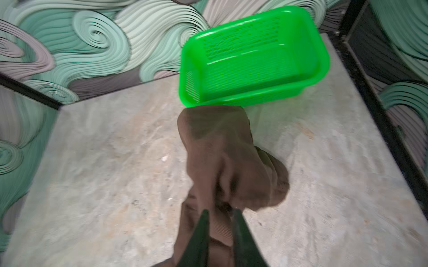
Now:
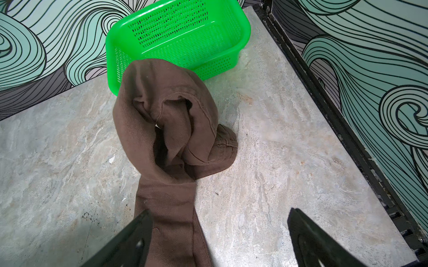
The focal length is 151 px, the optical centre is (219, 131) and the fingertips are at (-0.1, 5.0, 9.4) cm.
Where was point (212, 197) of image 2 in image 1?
[254, 225]
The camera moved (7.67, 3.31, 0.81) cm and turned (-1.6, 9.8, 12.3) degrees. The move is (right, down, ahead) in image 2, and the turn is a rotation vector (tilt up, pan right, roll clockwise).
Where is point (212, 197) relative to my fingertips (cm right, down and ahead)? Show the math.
Match in image 1: (254, 225)
Lens distortion: small
Without the rotation = (254, 225) rotated by (1.6, -9.8, -12.3) degrees = (245, 210)
Shift in x = 245 - 212 = 33 px
Pixels from centre = 245 - 219 = 26 px
Depth = (focal length × move right - pixels from centre × move ahead) / shift = (151 × 7.67 - 26 × 0.81) / 33 = (1158.17 - 21.06) / 33 = 1137.11 / 33 = 34.5 cm
Right of the camera ≈ -1.8 cm
Down from the camera ≈ 14.1 cm
From the fingertips = (right, down, depth) - fingertips = (-1.8, 14.1, 34.5) - (-0.1, 5.0, 9.4) = (-1.7, 9.1, 25.1) cm
Between the fingers? no
